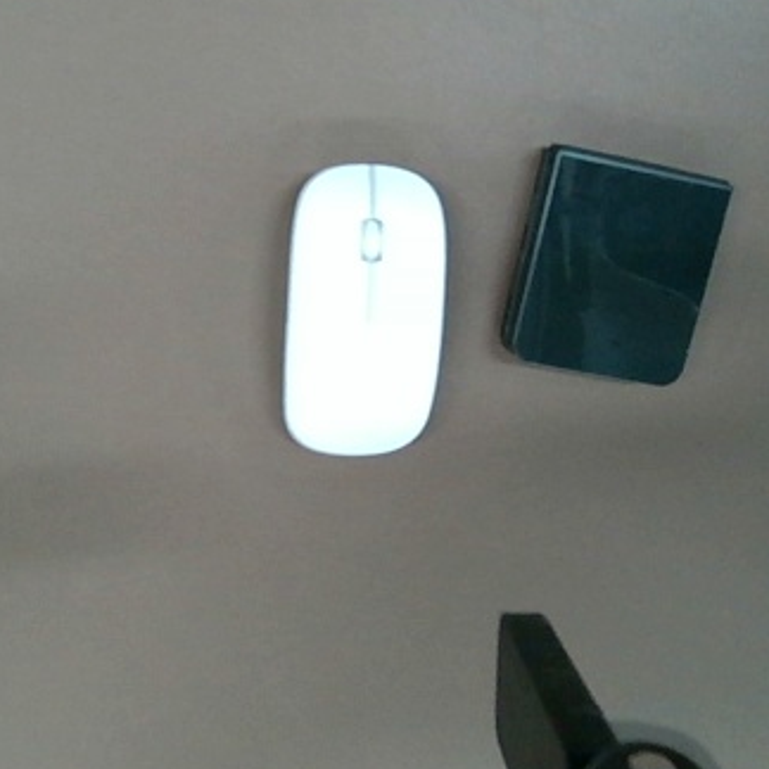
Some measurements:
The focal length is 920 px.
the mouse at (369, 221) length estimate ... 10.9 cm
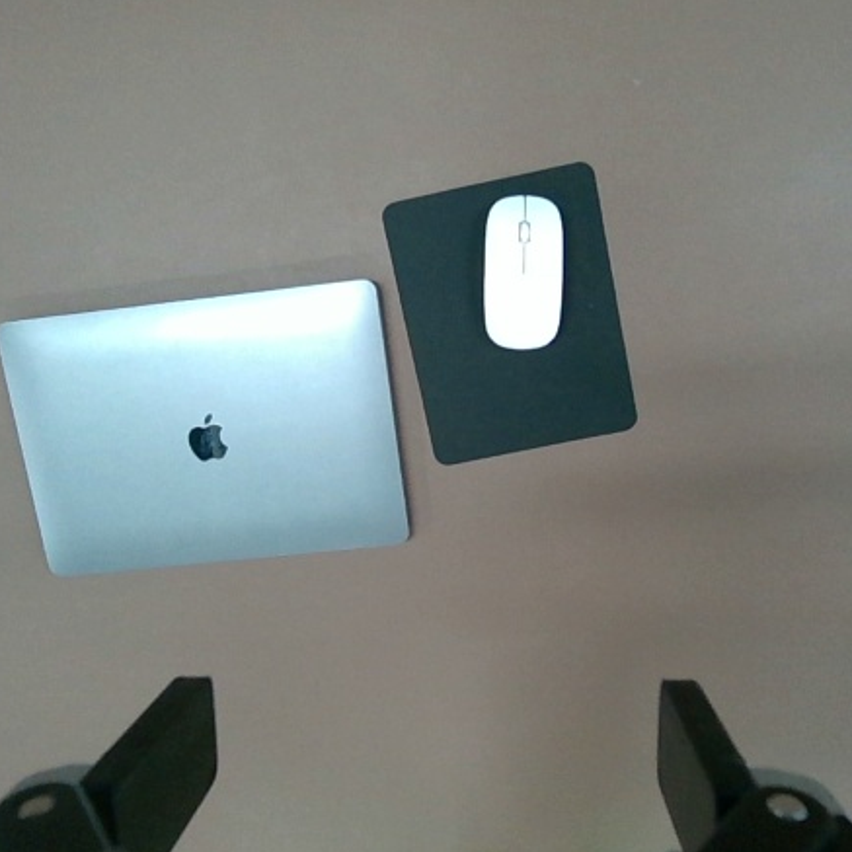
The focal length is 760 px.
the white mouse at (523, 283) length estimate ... 11.3 cm
